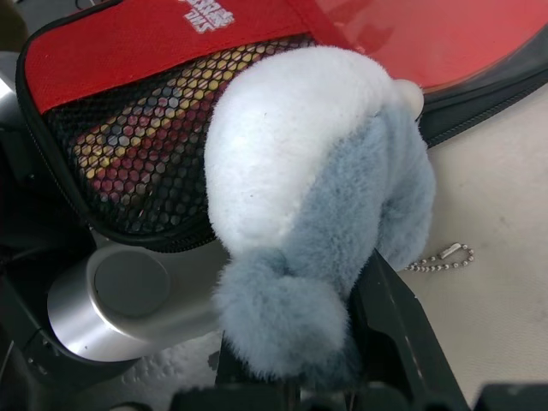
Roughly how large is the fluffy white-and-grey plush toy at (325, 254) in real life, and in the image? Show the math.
Actual span ≈ 7.1 cm
Opposite edges: (311, 47), (334, 387)
Apparent span = √((334 - 311)² + (387 - 47)²) = 341 px
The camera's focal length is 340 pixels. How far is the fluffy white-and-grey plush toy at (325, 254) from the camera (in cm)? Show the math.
Distance = focal length × actual span / apparent span = 340 × 7.1 / 341 = 7.1 cm
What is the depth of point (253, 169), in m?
0.067
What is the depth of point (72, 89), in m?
0.141
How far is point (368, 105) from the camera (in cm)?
7.4
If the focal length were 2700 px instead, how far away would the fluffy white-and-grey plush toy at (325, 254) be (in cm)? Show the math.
Distance = focal length × actual span / apparent span = 2700 × 7.1 / 341 = 56.2 cm
